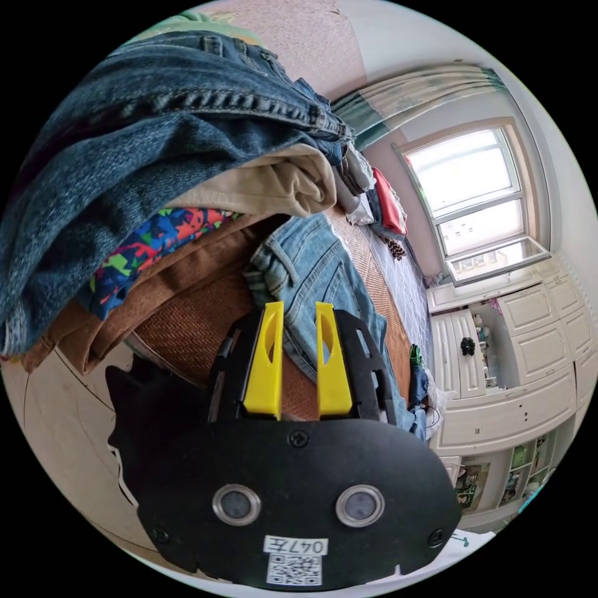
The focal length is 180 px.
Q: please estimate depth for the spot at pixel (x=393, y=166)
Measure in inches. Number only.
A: 90
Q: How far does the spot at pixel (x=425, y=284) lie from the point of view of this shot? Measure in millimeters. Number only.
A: 3431
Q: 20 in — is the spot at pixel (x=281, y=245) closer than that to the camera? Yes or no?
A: yes
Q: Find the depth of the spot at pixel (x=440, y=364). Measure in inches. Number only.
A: 87
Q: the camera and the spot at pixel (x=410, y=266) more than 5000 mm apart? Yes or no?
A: no
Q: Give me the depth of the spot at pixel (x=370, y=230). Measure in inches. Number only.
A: 48
